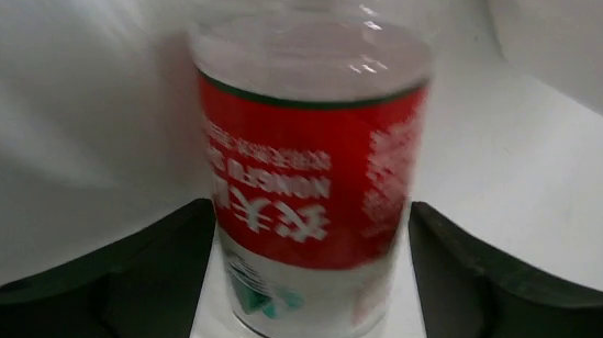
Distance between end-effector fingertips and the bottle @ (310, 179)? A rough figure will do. Around 5 cm.
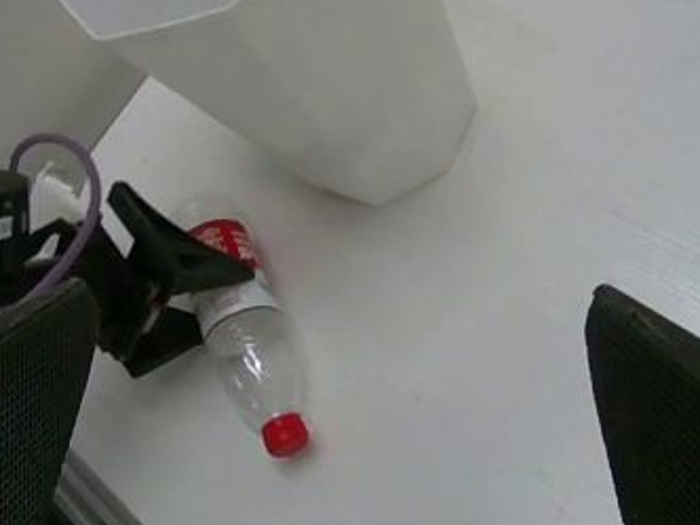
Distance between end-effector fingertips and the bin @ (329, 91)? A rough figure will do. Around 38 cm.
